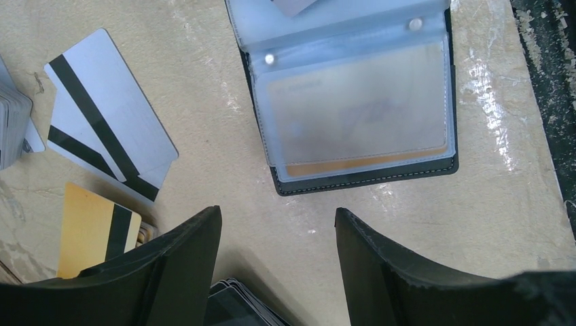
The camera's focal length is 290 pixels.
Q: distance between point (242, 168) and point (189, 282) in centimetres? 9.5 centimeters.
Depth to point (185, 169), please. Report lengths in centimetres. 19.3 centimeters.
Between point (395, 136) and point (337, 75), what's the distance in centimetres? 4.3 centimeters.
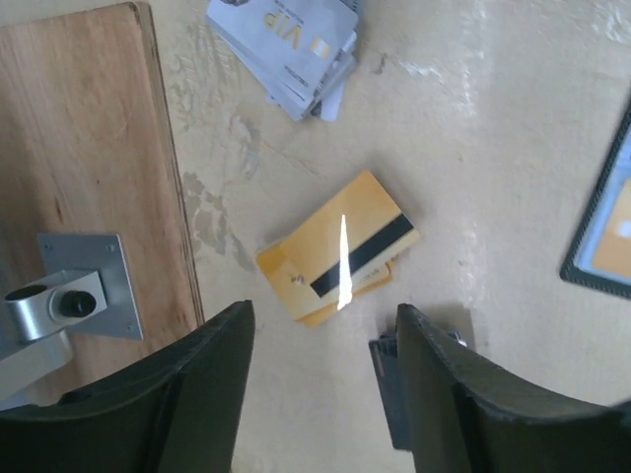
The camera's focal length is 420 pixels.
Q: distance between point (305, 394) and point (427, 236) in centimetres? 17.7 centimeters.
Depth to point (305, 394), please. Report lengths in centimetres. 35.9 centimeters.
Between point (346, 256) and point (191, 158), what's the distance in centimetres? 14.7 centimeters.
